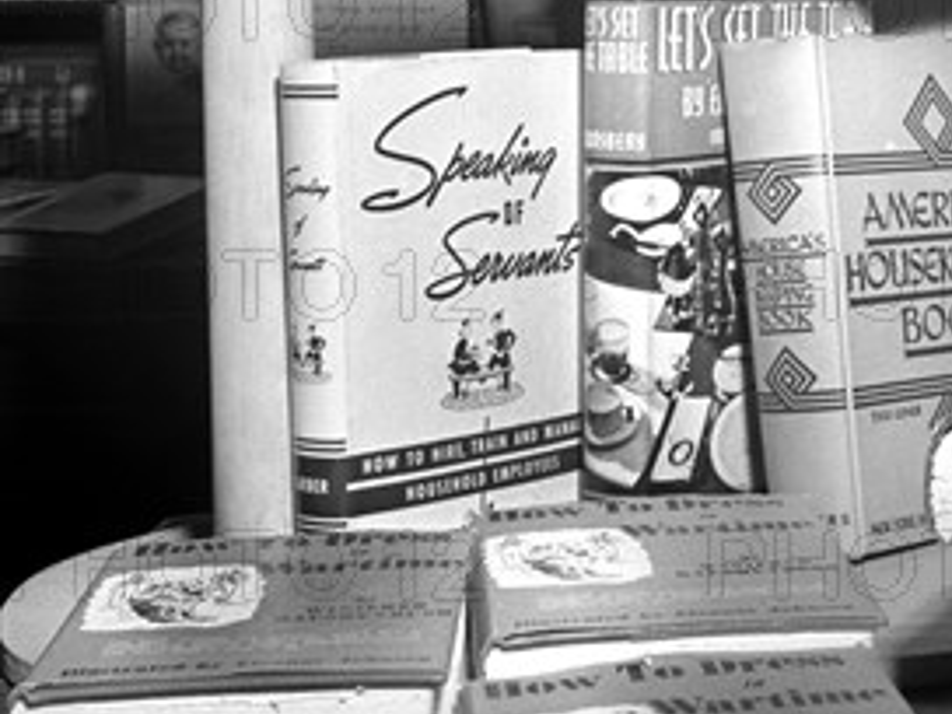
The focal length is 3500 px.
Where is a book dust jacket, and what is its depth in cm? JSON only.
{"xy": [876, 257], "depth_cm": 141.6}
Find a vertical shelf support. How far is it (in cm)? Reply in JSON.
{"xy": [246, 187], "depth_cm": 141.4}
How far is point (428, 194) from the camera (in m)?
1.42
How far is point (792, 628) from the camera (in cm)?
126.4
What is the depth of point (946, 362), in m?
1.43
